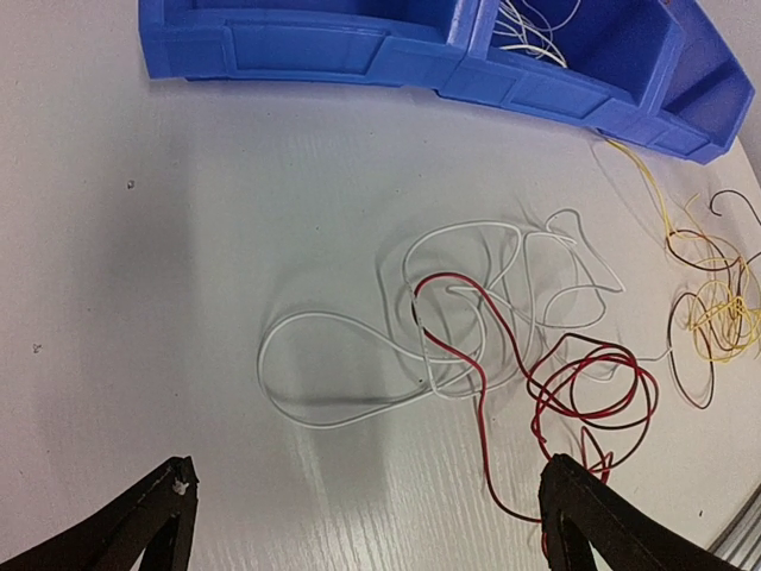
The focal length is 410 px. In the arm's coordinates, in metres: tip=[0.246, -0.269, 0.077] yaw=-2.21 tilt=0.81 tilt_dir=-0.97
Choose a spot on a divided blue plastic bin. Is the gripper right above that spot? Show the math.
Divided blue plastic bin: at (654, 77)
Going straight down, the gripper lands at: (312, 454)
Error right in the picture ≈ 0.192 m
Error up in the picture ≈ 0.209 m
Picture right, in the arm's axes = (cos(yaw), sin(yaw)) = (cos(-2.21), sin(-2.21)) = (-0.597, -0.803)
Picture up, in the arm's axes = (-sin(yaw), cos(yaw)) = (0.803, -0.597)
Move = error right · picture right + error up · picture up = 0.192 · (-0.597, -0.803) + 0.209 · (0.803, -0.597) = (0.053, -0.279) m
Goal = tip + move = (0.246, -0.269) + (0.053, -0.279) = (0.299, -0.548) m
Length of the move = √(0.053² + (-0.279)²) = 0.284 m
Lined up (within 0.02 m)? 0.284 ≥ 0.02, so no
